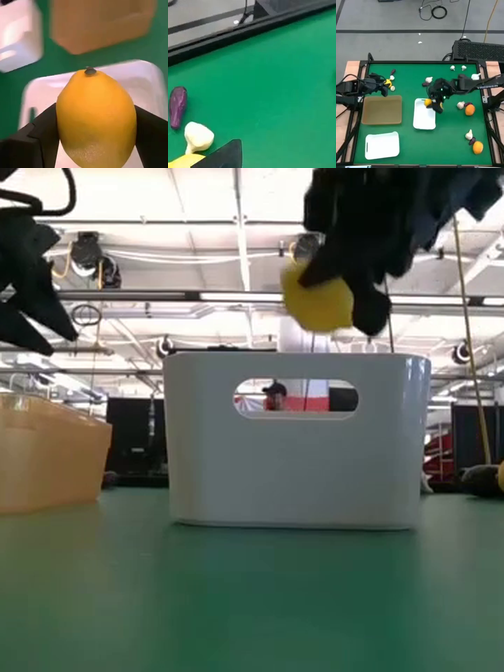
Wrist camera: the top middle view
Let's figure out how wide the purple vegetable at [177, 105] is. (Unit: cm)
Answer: About 2.1 cm across.
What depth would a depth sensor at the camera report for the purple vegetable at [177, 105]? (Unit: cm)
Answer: 27.7 cm or so.
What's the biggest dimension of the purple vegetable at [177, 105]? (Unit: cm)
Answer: Best guess, 5.7 cm.
